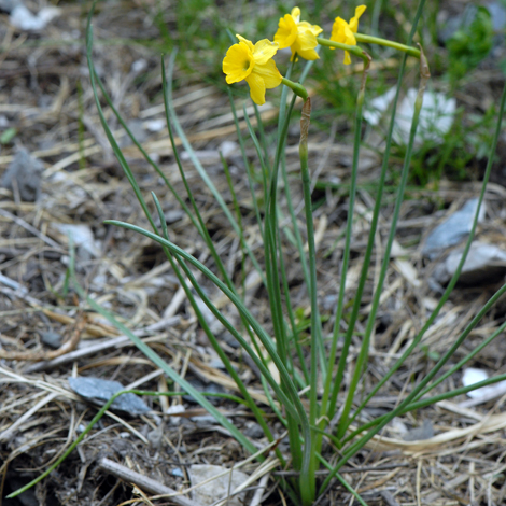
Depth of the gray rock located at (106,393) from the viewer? 414 millimeters
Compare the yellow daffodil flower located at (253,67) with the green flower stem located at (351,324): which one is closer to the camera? The yellow daffodil flower
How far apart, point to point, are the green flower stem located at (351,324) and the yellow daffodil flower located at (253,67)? 143 millimeters
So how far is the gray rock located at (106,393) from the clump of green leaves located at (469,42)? 379 millimeters
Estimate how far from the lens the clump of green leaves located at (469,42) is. 581 millimeters
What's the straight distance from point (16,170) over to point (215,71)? 208 millimeters
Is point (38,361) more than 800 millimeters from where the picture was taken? No
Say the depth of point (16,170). 567 millimeters
